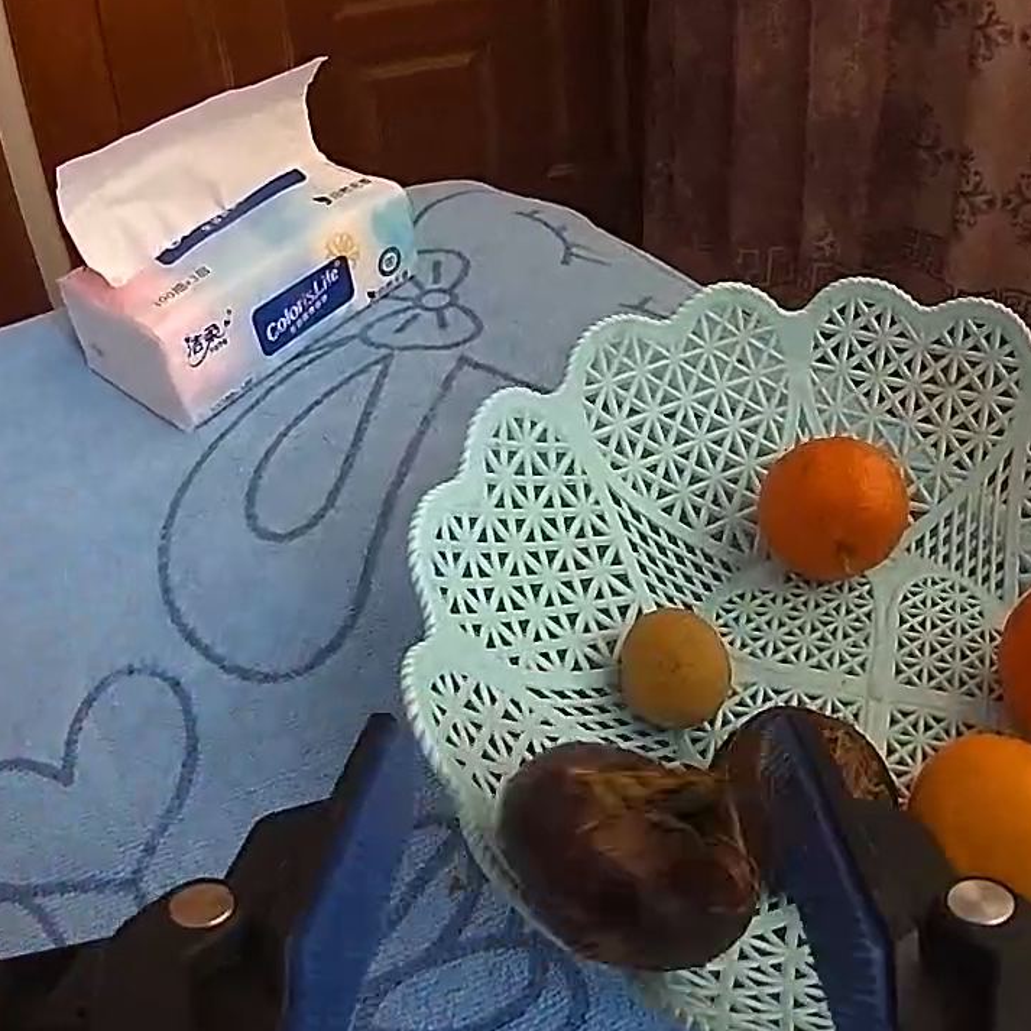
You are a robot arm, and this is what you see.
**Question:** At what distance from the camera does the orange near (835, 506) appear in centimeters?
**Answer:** 21.9 cm, roughly.

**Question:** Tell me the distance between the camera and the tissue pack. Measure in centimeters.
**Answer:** Roughly 31.3 cm.

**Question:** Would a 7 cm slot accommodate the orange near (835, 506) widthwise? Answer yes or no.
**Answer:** Yes

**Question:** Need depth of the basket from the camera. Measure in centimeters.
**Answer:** Around 23.5 cm.

